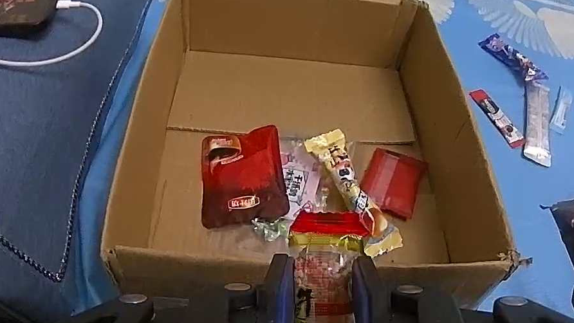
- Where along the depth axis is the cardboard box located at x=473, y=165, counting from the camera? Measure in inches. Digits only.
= 15.3
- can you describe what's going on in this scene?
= an open brown box holds a few colorful packets, including red and yellow ones, and a black gripper at the bottom has a packet between its fingers. a few more slim packets lie on the blue cloth to the right. on the left there's a dark blue padded surface with a white cable on it.
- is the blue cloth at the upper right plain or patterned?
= patterned
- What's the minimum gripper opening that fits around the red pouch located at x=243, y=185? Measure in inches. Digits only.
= 3.0
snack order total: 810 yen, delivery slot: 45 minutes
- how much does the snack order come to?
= the snack order comes to 810 yen.
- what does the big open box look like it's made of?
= brown cardboard
